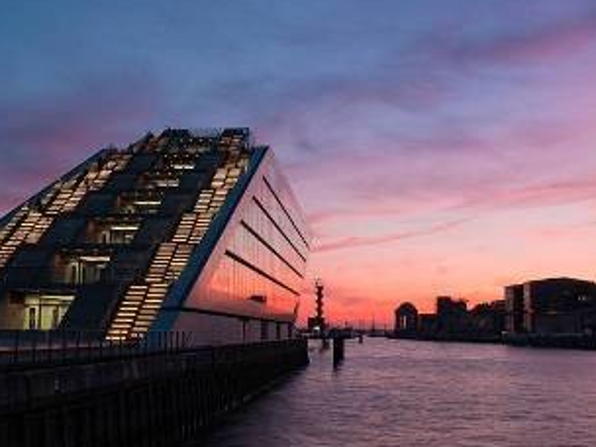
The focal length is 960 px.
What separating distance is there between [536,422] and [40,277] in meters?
32.9

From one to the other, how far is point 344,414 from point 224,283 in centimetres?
1924

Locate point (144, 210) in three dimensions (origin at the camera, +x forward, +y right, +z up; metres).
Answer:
(76.28, -12.30, 1.01)

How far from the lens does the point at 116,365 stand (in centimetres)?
3255

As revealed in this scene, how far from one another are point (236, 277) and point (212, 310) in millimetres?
10514

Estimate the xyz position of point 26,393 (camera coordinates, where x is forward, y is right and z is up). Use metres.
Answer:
(24.06, -6.88, -4.30)

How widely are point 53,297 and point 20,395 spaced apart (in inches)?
1561

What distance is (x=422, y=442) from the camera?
145 feet

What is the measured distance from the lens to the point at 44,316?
62.4m

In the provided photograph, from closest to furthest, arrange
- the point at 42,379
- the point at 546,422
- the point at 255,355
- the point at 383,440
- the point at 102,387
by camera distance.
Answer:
the point at 42,379 → the point at 102,387 → the point at 383,440 → the point at 546,422 → the point at 255,355

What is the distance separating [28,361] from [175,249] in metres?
39.8

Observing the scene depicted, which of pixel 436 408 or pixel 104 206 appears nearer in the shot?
pixel 436 408

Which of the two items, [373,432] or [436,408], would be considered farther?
[436,408]

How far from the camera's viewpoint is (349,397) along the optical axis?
72.5 metres

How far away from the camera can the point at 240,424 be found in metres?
51.3

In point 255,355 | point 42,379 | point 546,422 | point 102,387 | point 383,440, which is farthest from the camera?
point 255,355

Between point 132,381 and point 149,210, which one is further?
point 149,210

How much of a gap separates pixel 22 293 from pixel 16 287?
2.10ft

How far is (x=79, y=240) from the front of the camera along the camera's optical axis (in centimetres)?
7019

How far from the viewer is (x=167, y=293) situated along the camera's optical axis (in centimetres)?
6044

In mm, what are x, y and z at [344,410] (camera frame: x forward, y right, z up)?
(60165, 2872, -11747)

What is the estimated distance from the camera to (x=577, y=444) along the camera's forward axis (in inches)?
1730

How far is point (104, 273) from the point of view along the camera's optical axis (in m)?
65.1
